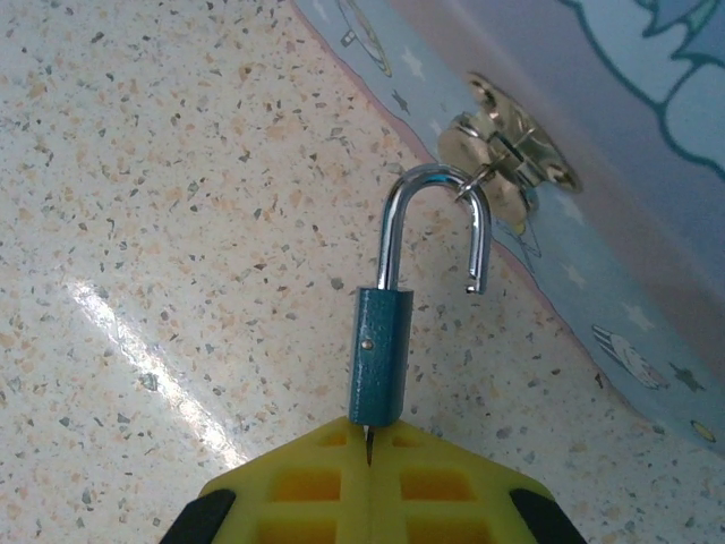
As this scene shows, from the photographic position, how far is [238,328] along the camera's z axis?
128 millimetres

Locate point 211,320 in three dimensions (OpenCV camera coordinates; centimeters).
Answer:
(-4.5, 1.3, 12.9)

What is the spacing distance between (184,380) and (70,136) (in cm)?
8.1

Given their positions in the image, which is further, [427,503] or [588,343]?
[588,343]

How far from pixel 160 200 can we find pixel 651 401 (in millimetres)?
142

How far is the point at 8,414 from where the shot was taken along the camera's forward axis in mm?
132

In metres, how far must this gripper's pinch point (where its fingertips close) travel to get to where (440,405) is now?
0.038

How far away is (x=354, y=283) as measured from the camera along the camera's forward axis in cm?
12.7

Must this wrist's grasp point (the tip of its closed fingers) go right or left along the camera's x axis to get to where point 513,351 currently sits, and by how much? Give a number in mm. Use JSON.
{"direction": "right", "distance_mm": 41}

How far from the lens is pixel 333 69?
0.129 m

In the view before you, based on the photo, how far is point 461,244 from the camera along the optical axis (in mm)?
125

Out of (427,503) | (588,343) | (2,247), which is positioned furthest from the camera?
(2,247)

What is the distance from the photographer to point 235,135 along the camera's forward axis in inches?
5.11

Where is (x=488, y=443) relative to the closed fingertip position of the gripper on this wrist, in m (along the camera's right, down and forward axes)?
(0.034, 0.012, 0.031)

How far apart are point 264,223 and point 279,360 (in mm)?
40

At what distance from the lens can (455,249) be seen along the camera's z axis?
126 millimetres

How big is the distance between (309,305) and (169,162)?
0.060 m

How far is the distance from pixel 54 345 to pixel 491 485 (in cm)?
13.0

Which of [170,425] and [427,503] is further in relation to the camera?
[170,425]

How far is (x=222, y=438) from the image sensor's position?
128 mm

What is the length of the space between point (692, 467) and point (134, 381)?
160 mm

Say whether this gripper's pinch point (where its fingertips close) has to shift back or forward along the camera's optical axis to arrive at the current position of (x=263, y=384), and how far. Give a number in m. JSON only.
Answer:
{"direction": "forward", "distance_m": 0.035}

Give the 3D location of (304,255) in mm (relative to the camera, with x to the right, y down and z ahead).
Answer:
(-17, -6, 128)

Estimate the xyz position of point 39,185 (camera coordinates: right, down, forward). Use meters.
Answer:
(-0.098, -0.028, 0.133)

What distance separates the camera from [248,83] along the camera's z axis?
130mm

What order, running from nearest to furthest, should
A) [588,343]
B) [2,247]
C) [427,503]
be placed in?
[427,503], [588,343], [2,247]
